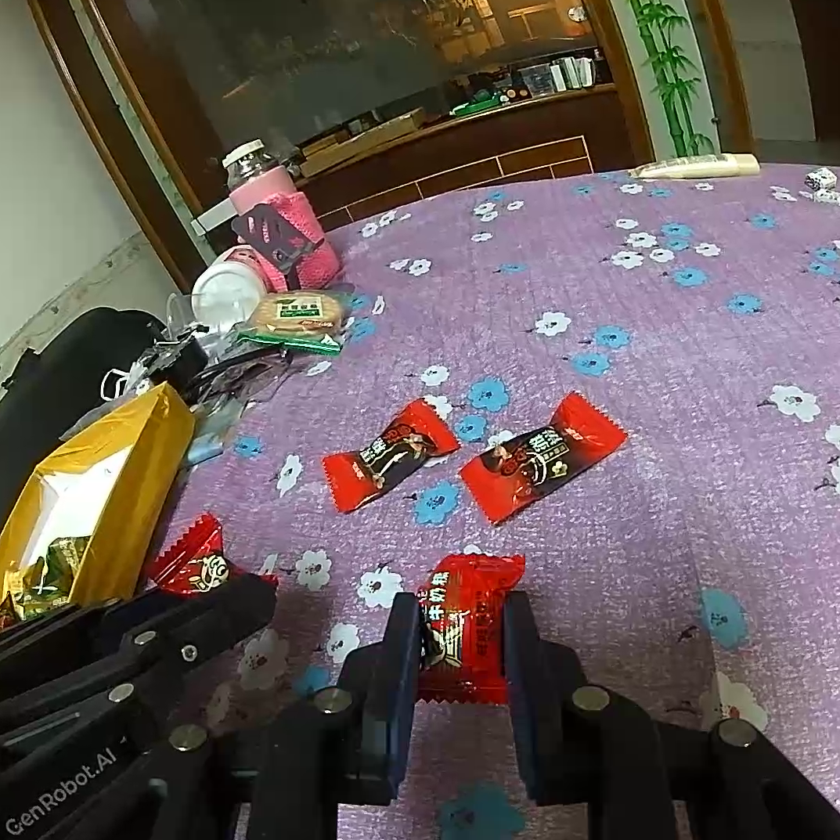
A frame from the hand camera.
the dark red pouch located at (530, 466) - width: 2.6 centimetres
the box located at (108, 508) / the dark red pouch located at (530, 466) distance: 24.0 centimetres
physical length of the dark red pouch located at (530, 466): 6.5 centimetres
